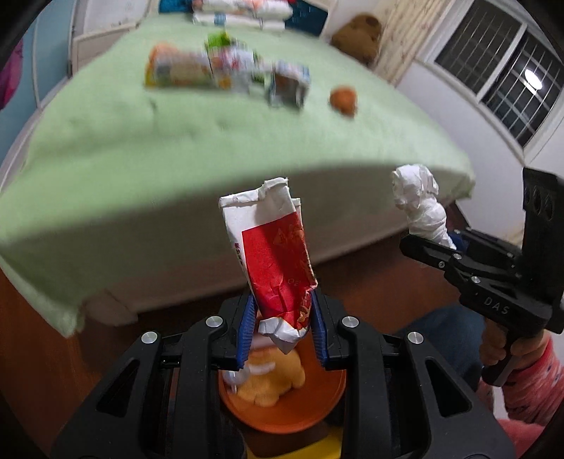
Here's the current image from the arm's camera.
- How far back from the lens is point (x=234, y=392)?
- 37.6 cm
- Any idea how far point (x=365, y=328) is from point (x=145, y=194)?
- 19.0 cm
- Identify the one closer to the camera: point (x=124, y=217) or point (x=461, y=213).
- point (x=124, y=217)
